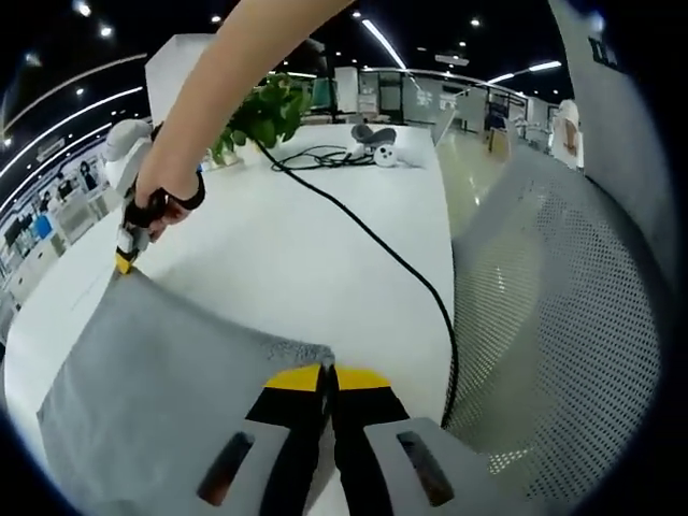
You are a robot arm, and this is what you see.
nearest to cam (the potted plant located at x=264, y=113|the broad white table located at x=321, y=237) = broad white table
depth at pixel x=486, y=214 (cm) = 23.8
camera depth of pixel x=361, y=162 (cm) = 56.8
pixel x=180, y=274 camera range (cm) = 26.3
